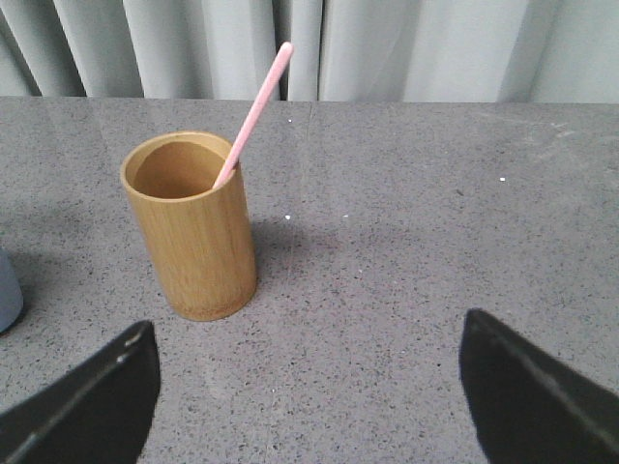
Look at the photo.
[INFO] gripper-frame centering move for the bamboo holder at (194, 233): left by 7.8 centimetres, then down by 4.7 centimetres
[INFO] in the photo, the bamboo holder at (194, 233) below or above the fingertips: above
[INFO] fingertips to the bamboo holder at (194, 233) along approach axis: 19.1 centimetres
